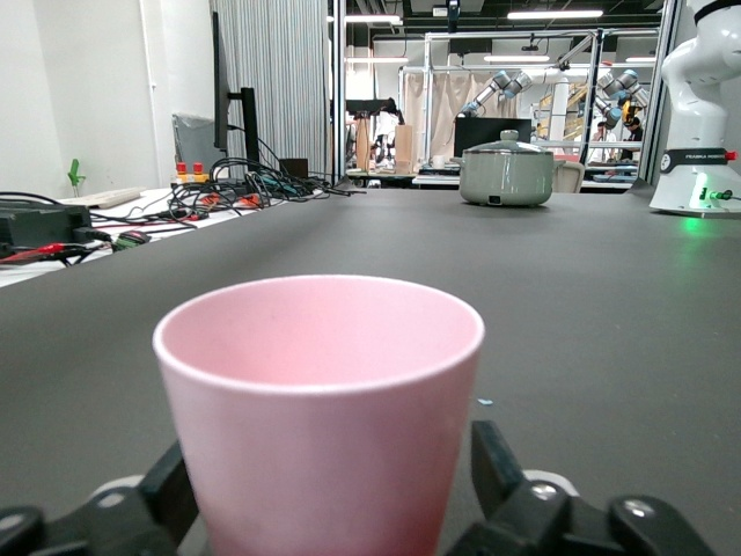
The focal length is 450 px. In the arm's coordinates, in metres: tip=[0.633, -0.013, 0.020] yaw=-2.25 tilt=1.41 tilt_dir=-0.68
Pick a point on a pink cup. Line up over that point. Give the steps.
Pink cup: pixel (320, 388)
Spot straight below the gripper: (346, 484)
Error right in the picture ≈ 0.002 m
Error up in the picture ≈ -0.076 m, ignoring height (the point only appears above the landing spot because of the viewpoint)
Picture right, in the arm's axes = (cos(yaw), sin(yaw)) = (cos(-2.25), sin(-2.25)) = (-0.628, -0.778)
Picture up, in the arm's axes = (-sin(yaw), cos(yaw)) = (0.778, -0.628)
Move = error right · picture right + error up · picture up = 0.002 · (-0.628, -0.778) + (-0.076) · (0.778, -0.628) = (-0.060, 0.046) m
Goal = tip + move = (0.633, -0.013) + (-0.060, 0.046) = (0.573, 0.033) m
Length of the move = √((-0.060)² + 0.046²) = 0.076 m
Already lined up (within 0.02 m)? 0.076 ≥ 0.02, so no
